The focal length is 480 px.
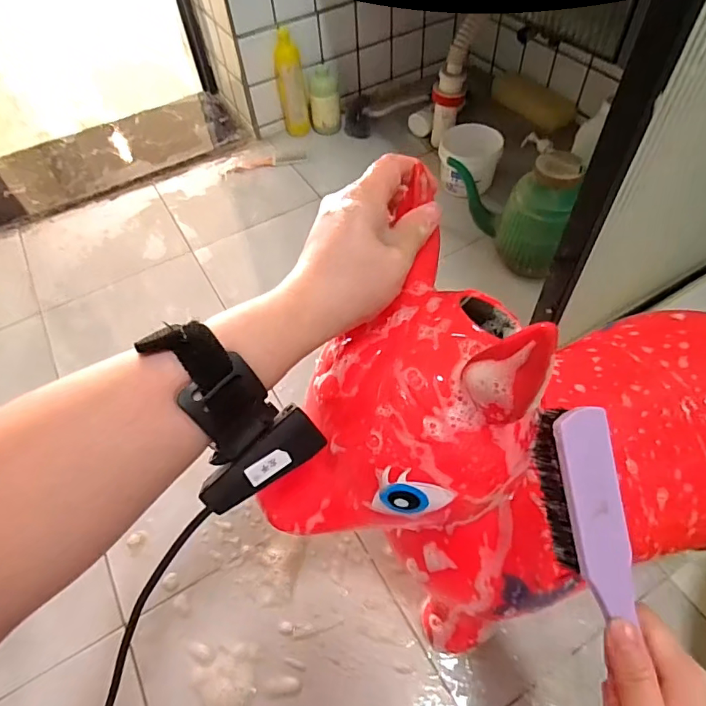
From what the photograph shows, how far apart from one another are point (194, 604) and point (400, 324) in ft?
1.671

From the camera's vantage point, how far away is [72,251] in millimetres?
974

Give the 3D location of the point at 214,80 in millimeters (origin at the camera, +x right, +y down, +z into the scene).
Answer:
(-352, -694, 1237)

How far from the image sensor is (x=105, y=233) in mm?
1007

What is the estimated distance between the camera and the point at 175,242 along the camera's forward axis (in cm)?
98.5

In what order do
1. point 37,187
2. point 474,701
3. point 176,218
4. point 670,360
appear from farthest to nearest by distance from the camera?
point 37,187, point 176,218, point 474,701, point 670,360

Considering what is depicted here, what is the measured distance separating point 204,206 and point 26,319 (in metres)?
0.407

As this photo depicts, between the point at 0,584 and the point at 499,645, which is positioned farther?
the point at 499,645

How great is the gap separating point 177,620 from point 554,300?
23.63 inches

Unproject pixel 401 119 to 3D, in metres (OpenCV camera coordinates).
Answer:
(0.113, -0.541, 1.123)

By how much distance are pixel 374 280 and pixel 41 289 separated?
2.984 feet

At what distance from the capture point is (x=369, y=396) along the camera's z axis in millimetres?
273

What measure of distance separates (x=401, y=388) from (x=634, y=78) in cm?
34.1

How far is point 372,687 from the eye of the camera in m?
0.543

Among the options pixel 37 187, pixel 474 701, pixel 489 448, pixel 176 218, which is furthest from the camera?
pixel 37 187

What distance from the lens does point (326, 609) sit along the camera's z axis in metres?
0.592

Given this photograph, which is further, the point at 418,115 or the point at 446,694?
the point at 418,115

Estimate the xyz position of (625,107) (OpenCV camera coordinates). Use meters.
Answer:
(0.230, -0.207, 0.409)

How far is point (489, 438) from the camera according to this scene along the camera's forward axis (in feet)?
0.880

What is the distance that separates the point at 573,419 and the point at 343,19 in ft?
3.714

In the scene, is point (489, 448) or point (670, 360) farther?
point (670, 360)

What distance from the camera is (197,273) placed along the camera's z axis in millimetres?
927

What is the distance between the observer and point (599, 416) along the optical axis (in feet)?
0.927
